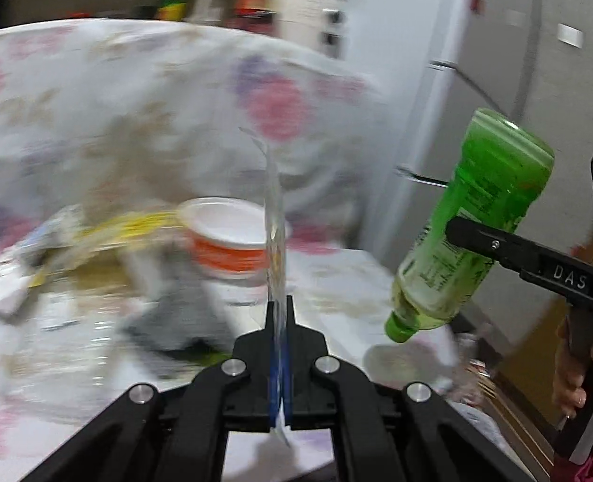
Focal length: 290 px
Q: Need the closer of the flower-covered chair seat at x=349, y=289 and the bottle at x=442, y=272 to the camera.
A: bottle
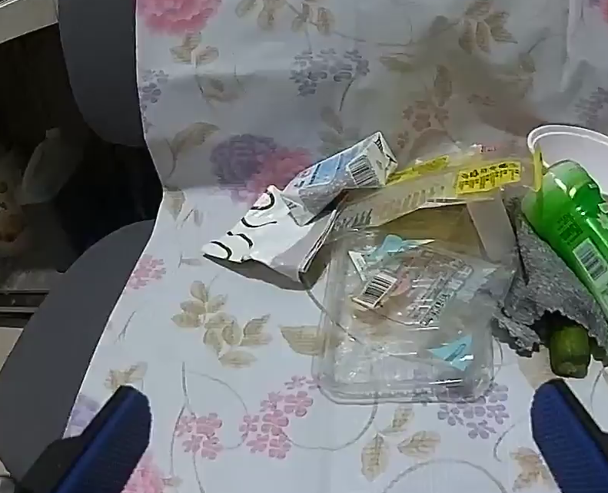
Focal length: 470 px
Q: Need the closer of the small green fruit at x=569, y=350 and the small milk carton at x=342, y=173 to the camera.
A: small green fruit
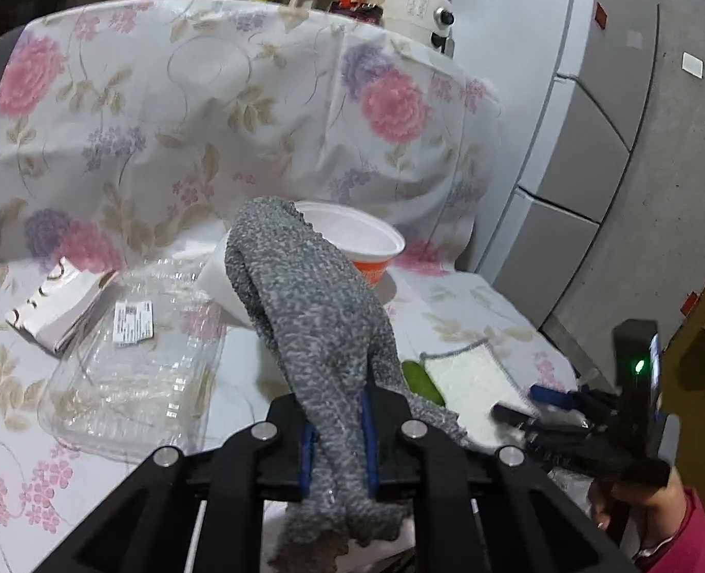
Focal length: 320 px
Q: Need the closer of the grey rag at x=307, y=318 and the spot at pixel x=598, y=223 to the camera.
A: grey rag at x=307, y=318
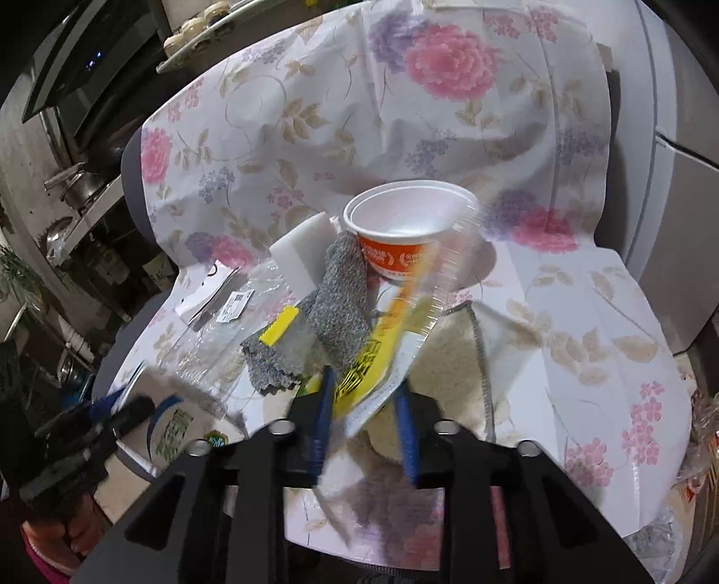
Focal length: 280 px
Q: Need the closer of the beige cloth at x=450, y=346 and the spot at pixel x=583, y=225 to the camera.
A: beige cloth at x=450, y=346
